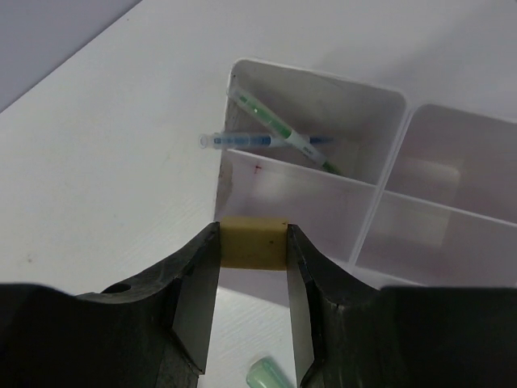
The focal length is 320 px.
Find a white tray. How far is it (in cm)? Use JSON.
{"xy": [388, 95], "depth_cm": 16.2}
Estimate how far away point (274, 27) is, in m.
0.301
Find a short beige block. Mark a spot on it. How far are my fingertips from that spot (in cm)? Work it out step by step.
Where the fingertips would meet: pixel (253, 232), depth ~ 14.9 cm
Short beige block: pixel (253, 245), depth ~ 14.3 cm
Forward = object depth - fingertip depth = 14.3 - 14.9 = -0.6 cm
Right of the fingertips ~ 0.0 cm
Down from the fingertips ~ 0.5 cm
Total distance = sqrt(forward**2 + right**2 + down**2) = sqrt((-0.6)**2 + 0.0**2 + 0.5**2) = 0.8 cm
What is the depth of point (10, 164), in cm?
32.9
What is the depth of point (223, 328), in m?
0.302
